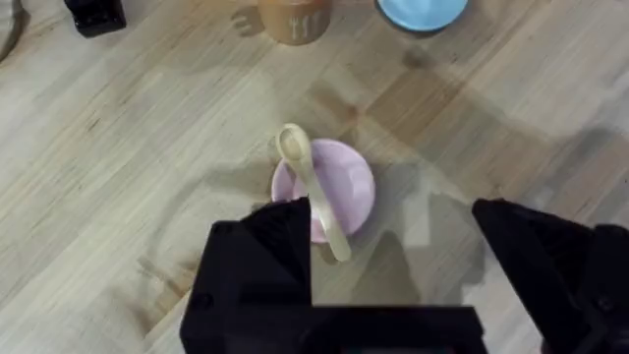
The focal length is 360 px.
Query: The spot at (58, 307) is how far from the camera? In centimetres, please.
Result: 27
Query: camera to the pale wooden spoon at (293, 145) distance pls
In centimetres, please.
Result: 27
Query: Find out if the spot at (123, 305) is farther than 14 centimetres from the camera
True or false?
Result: true
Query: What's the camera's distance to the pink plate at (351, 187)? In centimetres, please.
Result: 28
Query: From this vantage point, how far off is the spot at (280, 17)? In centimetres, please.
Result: 26
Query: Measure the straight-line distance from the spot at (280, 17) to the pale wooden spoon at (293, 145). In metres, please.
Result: 0.09
